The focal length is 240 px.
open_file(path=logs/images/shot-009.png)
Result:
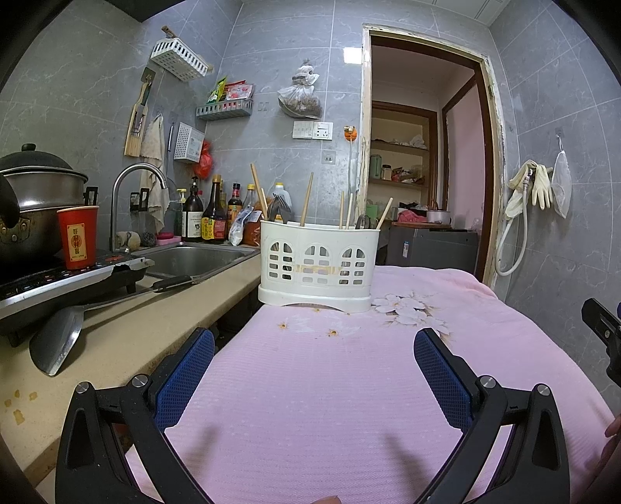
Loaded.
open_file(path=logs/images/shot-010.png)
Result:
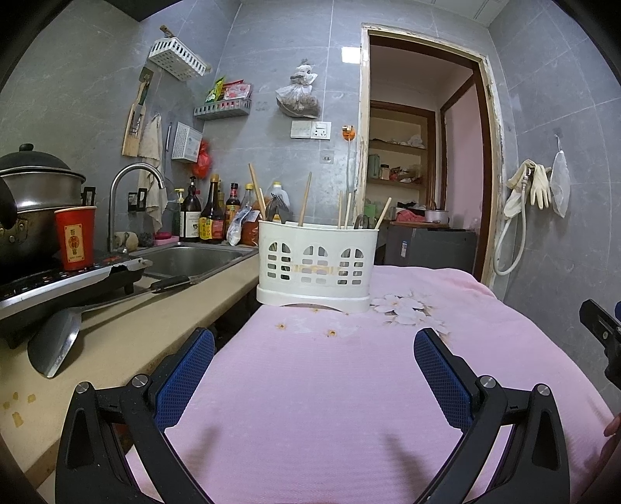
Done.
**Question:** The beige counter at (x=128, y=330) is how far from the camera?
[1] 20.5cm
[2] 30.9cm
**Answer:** [1] 20.5cm

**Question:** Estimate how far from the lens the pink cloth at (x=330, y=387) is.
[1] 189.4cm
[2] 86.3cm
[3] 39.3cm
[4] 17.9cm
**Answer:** [4] 17.9cm

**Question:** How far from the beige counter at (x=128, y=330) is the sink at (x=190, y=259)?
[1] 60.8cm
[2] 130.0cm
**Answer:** [1] 60.8cm

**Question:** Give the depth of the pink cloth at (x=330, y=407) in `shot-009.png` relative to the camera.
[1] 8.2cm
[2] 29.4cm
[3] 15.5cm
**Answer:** [3] 15.5cm

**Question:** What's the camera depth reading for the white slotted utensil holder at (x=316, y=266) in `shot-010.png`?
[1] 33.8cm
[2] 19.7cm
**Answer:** [1] 33.8cm

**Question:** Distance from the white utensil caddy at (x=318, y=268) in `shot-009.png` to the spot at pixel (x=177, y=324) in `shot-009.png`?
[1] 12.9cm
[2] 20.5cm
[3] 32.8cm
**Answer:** [2] 20.5cm

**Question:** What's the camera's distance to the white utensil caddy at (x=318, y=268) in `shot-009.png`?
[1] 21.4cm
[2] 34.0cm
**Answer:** [2] 34.0cm

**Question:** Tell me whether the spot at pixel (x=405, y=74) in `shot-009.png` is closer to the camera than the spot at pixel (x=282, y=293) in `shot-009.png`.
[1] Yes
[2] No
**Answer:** [2] No

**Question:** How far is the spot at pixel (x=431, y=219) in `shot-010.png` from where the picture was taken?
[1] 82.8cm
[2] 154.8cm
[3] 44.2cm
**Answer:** [2] 154.8cm

